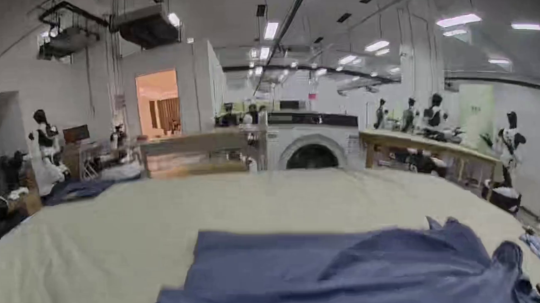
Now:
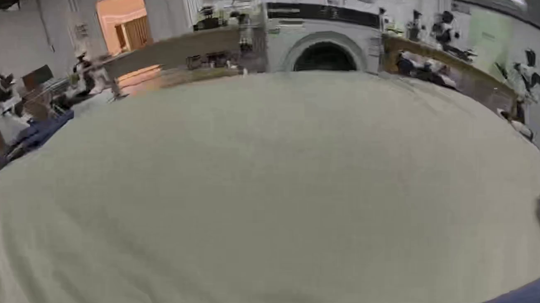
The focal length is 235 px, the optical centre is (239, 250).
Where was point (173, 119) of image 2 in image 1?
[188, 201]
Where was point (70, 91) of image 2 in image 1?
[104, 156]
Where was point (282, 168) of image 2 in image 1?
[238, 230]
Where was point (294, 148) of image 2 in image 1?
[249, 221]
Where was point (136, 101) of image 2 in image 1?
[165, 183]
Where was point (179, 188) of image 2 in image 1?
[186, 235]
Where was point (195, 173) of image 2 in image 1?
[195, 230]
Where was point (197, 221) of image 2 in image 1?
[192, 248]
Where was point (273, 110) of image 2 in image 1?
[248, 200]
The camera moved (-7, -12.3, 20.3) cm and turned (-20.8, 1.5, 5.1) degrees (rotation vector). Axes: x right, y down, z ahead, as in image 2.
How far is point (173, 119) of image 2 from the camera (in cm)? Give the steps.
Match in image 1: (188, 201)
Lens distortion: too large to triangulate
Estimated depth ≈ 37.1 cm
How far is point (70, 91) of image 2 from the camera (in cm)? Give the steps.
Match in image 1: (104, 156)
Lens distortion: too large to triangulate
Estimated depth ≈ 218.3 cm
